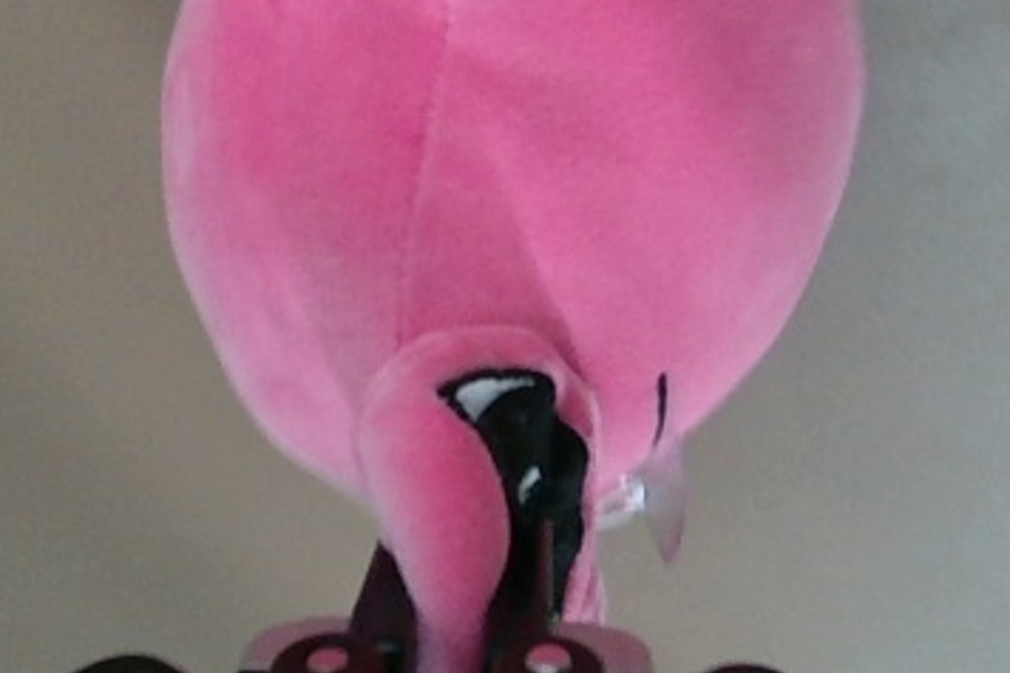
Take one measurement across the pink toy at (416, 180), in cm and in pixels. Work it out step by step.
True span ≈ 12.9 cm
Opposite edges: (176, 35), (739, 376)
Span in pixels = √((739 − 176)² + (376 − 35)²) = 658 px
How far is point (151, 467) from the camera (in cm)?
45.2
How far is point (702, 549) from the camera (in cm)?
44.8
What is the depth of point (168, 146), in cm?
22.6
